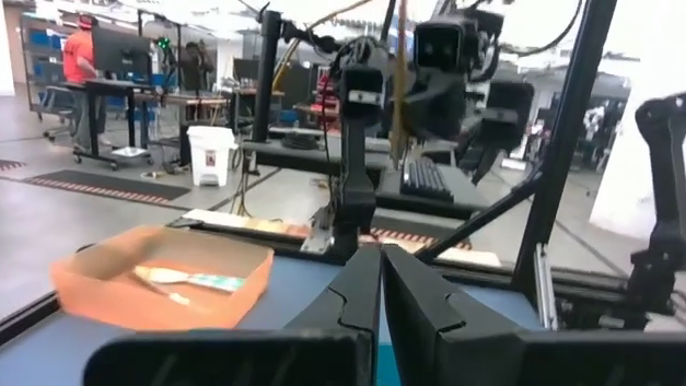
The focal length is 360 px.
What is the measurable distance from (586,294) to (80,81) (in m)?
4.663

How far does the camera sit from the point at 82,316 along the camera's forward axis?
1.570ft

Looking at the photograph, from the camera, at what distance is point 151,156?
4.365 meters

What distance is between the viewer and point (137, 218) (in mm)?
2906

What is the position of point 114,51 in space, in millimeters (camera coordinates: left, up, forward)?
(2446, 1509, 3807)

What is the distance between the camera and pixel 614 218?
3.701 meters

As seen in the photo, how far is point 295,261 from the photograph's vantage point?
70.7 centimetres

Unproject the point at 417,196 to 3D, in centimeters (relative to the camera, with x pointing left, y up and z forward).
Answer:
(-22.6, -1.0, 107.4)

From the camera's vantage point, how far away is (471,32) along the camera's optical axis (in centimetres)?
34.5

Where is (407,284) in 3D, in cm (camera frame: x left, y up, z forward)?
(-1.4, -2.0, 7.6)

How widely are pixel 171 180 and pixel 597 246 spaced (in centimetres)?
441.9

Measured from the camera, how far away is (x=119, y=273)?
0.582 m

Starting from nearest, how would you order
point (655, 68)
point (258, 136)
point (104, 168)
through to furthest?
point (258, 136) < point (655, 68) < point (104, 168)

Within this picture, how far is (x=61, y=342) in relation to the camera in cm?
43.2

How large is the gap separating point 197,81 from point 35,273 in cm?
338.2

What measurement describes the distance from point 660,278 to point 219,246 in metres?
0.801

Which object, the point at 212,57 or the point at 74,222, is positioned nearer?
the point at 74,222

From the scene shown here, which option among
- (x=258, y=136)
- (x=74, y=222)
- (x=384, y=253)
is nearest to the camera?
(x=384, y=253)

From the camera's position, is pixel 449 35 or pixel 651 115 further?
pixel 651 115

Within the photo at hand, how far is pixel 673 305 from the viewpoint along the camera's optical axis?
66.0 cm

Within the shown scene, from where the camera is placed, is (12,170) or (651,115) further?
(12,170)

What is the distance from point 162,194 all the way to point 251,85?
7.484ft

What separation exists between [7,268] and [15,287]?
0.820ft
